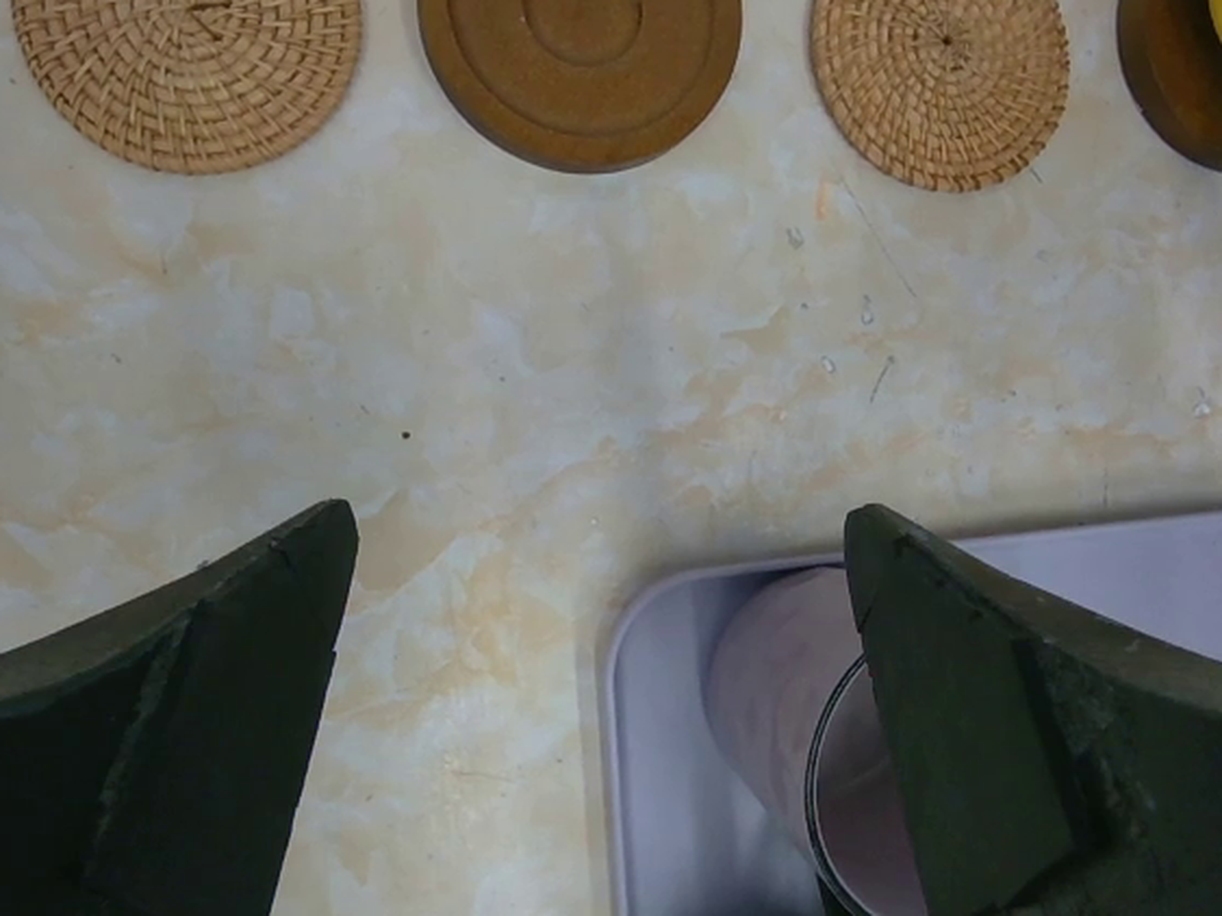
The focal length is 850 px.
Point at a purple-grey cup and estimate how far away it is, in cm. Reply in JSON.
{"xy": [812, 732], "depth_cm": 21.0}
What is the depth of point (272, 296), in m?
0.266
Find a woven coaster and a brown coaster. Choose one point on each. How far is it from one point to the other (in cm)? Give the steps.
Woven coaster: pixel (187, 24), depth ≈ 25.7 cm
Brown coaster: pixel (580, 24), depth ≈ 28.1 cm
Difference in the image plane ≈ 12.0 cm
Depth difference = 28.1 − 25.7 = 2.4 cm
Straight-line distance = √(difference in the image plane² + depth difference²) = √(12.0² + 2.4²) = 12.2 cm
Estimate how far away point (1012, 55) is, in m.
0.318
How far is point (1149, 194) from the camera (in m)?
0.336
